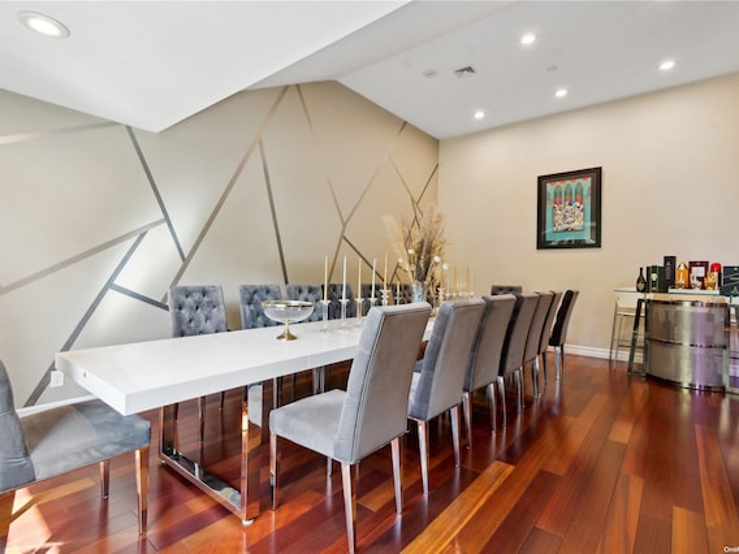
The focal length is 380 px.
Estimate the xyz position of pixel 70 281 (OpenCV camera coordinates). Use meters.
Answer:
(-2.21, 0.03, 2.71)

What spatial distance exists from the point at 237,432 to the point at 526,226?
4.94 metres

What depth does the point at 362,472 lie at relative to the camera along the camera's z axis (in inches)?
82.0

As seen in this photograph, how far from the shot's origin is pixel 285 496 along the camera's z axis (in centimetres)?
183

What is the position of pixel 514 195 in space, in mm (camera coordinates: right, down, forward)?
(2211, -1245, 5901)

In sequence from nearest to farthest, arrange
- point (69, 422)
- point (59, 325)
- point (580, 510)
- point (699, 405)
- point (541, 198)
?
1. point (69, 422)
2. point (580, 510)
3. point (59, 325)
4. point (699, 405)
5. point (541, 198)

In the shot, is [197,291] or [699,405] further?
[699,405]

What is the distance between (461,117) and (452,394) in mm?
4775

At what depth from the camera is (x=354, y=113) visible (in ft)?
16.4

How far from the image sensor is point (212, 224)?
3.54m

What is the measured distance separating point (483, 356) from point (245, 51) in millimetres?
2314

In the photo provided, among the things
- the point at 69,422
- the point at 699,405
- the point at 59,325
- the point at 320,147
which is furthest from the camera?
the point at 320,147

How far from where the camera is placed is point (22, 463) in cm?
122

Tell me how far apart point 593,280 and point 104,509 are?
562 cm

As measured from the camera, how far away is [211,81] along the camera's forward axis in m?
2.40

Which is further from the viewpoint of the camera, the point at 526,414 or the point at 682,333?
the point at 682,333

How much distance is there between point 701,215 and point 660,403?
2.53 metres

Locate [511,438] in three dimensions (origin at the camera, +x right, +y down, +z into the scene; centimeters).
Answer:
(95, 109, 259)

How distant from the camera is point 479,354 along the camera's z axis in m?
2.37

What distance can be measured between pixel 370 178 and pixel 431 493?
13.8ft

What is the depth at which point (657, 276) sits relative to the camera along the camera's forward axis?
4348mm

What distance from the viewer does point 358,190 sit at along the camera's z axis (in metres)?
5.12

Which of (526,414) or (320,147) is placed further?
(320,147)
